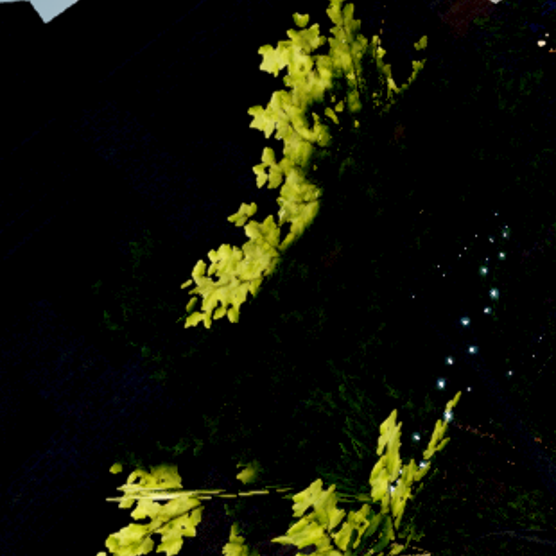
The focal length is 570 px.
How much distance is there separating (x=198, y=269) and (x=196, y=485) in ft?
16.2

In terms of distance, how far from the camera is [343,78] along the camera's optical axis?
12.3 ft

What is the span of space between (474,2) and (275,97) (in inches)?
252

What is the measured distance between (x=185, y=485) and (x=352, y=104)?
5.45 m

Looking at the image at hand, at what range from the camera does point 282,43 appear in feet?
11.1

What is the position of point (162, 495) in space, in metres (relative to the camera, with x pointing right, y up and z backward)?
(-0.65, -1.24, -3.82)

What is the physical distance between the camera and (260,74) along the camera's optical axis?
27.2 ft

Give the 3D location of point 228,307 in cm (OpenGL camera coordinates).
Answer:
(-31, -16, -406)

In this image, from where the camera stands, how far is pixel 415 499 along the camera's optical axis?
2786 mm

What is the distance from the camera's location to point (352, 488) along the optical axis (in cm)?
354

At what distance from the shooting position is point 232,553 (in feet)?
13.8

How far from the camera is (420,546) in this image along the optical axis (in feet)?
10.1

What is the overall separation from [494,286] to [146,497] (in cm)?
371

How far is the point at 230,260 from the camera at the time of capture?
358 cm

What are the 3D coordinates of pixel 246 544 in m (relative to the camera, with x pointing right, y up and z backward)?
(-0.16, -1.71, -4.22)

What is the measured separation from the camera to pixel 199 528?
25.1 feet
